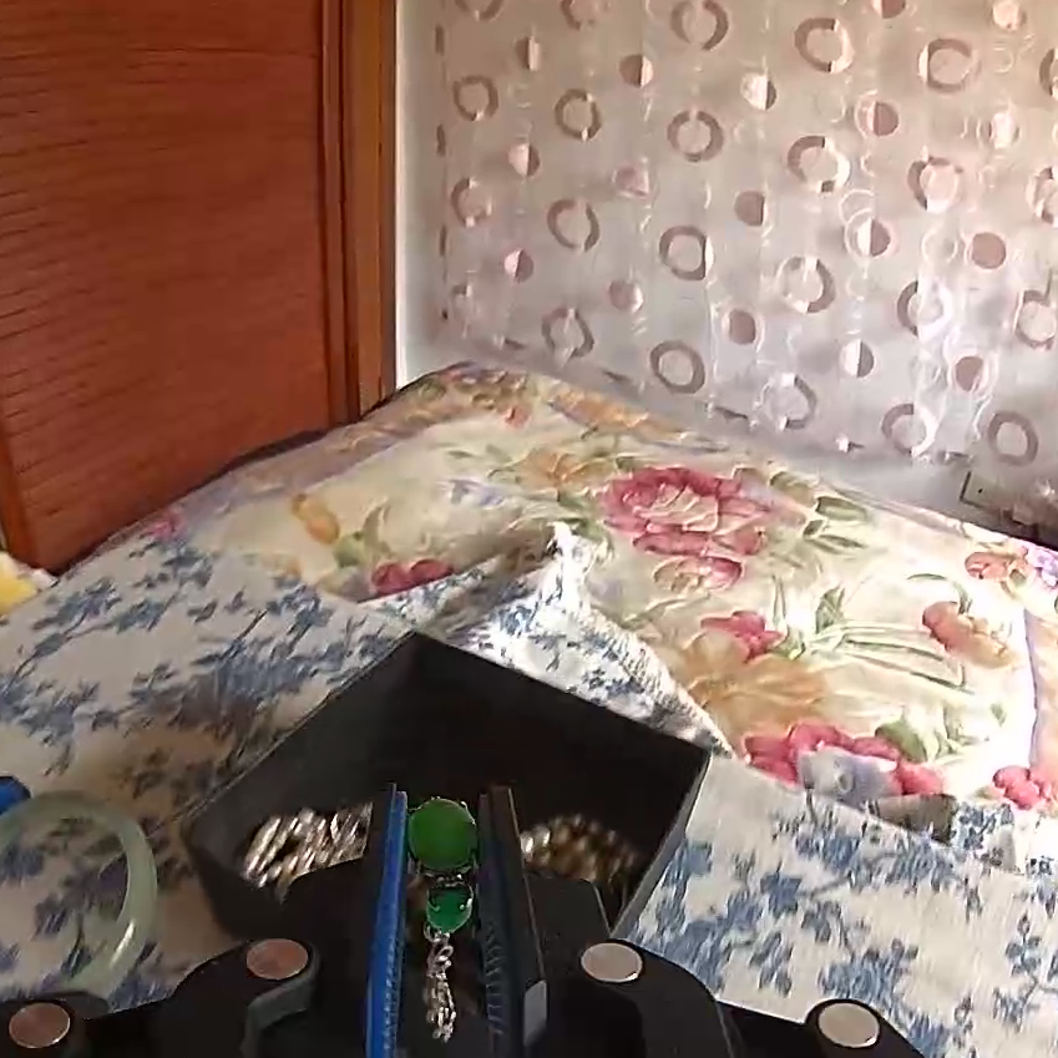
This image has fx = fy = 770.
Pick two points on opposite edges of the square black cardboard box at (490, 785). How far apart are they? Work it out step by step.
True size ≈ 16.2 cm
Endpoints: (224, 788), (699, 783)
Size in the image = √((699 - 224)² + (788 - 783)²) = 475 px
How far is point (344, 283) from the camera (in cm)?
129.4
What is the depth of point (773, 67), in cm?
138.7
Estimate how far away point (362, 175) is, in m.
1.218
